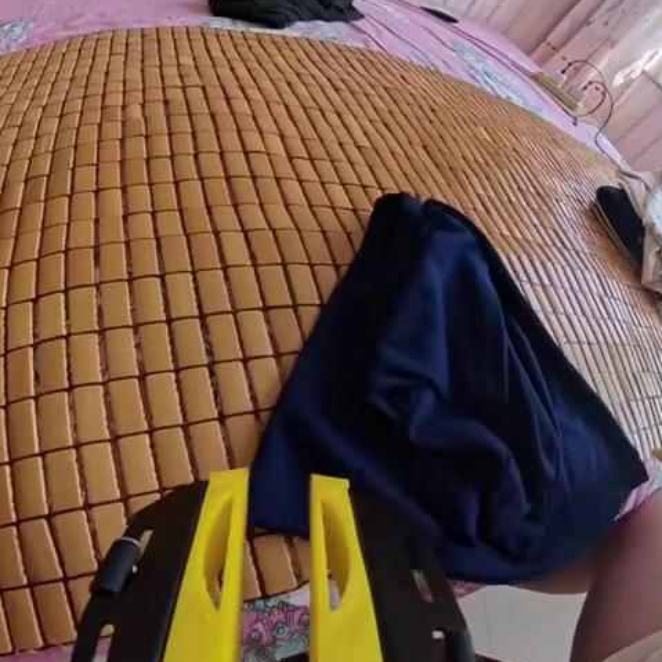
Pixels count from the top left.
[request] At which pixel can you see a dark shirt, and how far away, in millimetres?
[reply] (x=456, y=402), 301 millimeters
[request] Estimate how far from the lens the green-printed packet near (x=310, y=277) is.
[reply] This image doesn't seem to have a green-printed packet in it.
